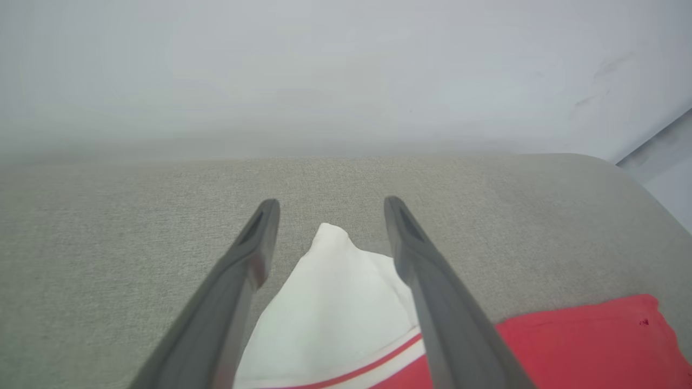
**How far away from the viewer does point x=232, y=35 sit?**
The camera is 13.3 inches from point x=232, y=35.

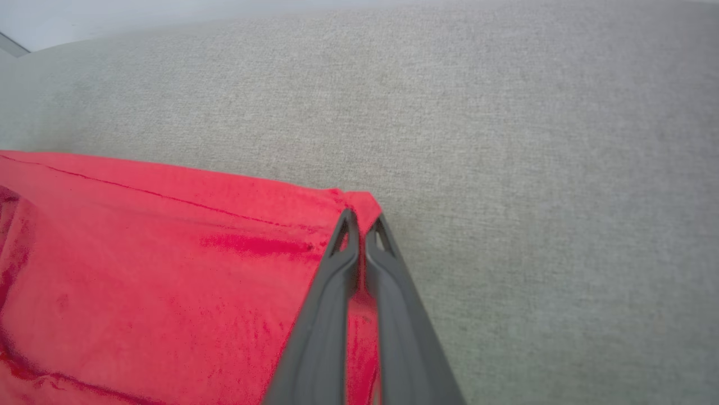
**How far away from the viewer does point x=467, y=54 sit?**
The camera is 8.4 inches from point x=467, y=54.

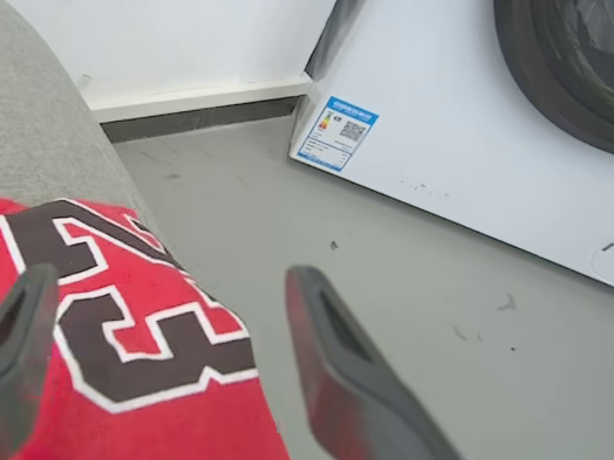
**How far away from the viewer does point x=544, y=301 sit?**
The camera is 41.5 inches from point x=544, y=301.

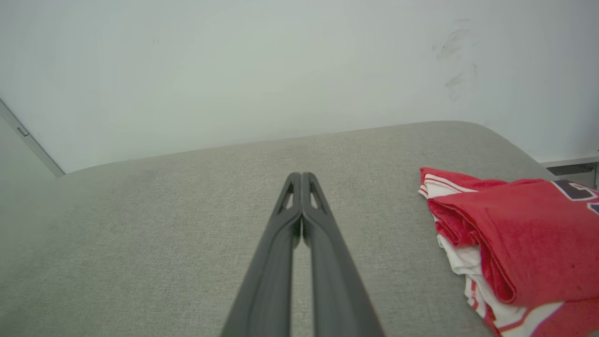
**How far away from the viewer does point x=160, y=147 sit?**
The camera is 30.4 inches from point x=160, y=147.

